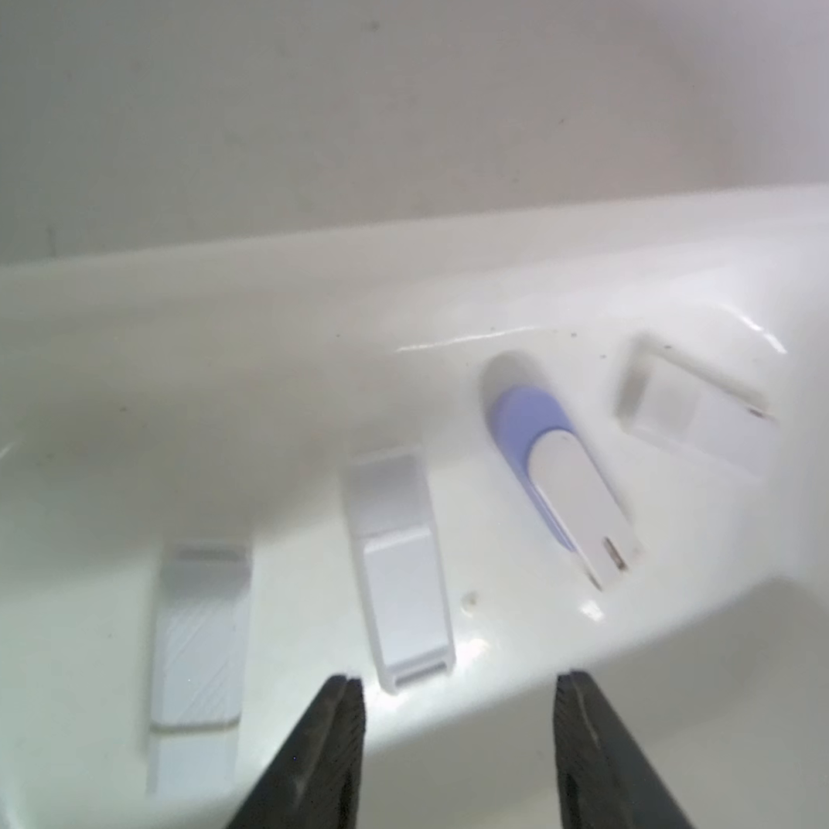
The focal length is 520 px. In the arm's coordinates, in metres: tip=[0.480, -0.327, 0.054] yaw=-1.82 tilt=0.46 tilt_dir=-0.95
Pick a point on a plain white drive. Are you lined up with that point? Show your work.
Plain white drive: pixel (404, 564)
Where the gripper would land: (421, 600)
Gap right in the image ≈ -0.005 m
Gap up in the image ≈ 0.010 m
Image right, in the arm's axes = (cos(yaw), sin(yaw)) = (cos(-1.82), sin(-1.82)) = (-0.247, -0.969)
Image up, in the arm's axes = (-sin(yaw), cos(yaw)) = (0.969, -0.247)
Move = gap right × image right + gap up × image up = -0.005 × (-0.247, -0.969) + 0.010 × (0.969, -0.247) = (0.011, 0.002) m
New position = tip + move = (0.480, -0.327) + (0.011, 0.002) = (0.491, -0.325) m
Distance to move = √(0.011² + 0.002²) = 0.011 m
Lined up (within 0.02 m)? 0.011 < 0.02, so yes
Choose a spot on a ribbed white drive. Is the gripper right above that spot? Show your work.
Ribbed white drive: pixel (205, 637)
Where the gripper would land: (421, 600)
Gap right in the image ≈ -0.049 m
Gap up in the image ≈ -0.001 m
Image right, in the arm's axes = (cos(yaw), sin(yaw)) = (cos(-1.82), sin(-1.82)) = (-0.247, -0.969)
Image up, in the arm's axes = (-sin(yaw), cos(yaw)) = (0.969, -0.247)
Move = gap right × image right + gap up × image up = -0.049 × (-0.247, -0.969) + (-0.001) × (0.969, -0.247) = (0.011, 0.048) m
New position = tip + move = (0.480, -0.327) + (0.011, 0.048) = (0.491, -0.279) m
Distance to move = √(0.011² + 0.048²) = 0.049 m
Lined up (within 0.02 m)? 0.049 ≥ 0.02, so no
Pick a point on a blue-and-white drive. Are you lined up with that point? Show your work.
Blue-and-white drive: pixel (560, 477)
Where the gripper would land: (421, 600)
Gap right in the image ≈ 0.036 m
Gap up in the image ≈ 0.028 m
Image right, in the arm's axes = (cos(yaw), sin(yaw)) = (cos(-1.82), sin(-1.82)) = (-0.247, -0.969)
Image up, in the arm's axes = (-sin(yaw), cos(yaw)) = (0.969, -0.247)
Move = gap right × image right + gap up × image up = 0.036 × (-0.247, -0.969) + 0.028 × (0.969, -0.247) = (0.018, -0.042) m
New position = tip + move = (0.480, -0.327) + (0.018, -0.042) = (0.498, -0.369) m
Distance to move = √(0.018² + (-0.042)²) = 0.046 m
Lined up (within 0.02 m)? 0.046 ≥ 0.02, so no
